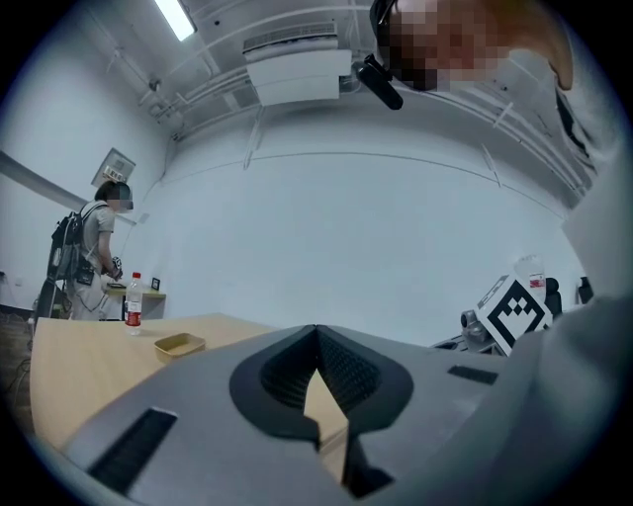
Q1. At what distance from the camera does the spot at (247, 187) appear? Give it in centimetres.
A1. 121.3 centimetres

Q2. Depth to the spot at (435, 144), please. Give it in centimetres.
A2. 111.9 centimetres

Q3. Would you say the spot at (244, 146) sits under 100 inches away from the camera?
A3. yes

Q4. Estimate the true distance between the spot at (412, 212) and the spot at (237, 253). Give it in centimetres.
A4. 134.5 centimetres

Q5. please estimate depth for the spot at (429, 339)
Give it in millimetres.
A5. 763 millimetres

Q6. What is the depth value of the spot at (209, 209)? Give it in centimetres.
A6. 122.7 centimetres

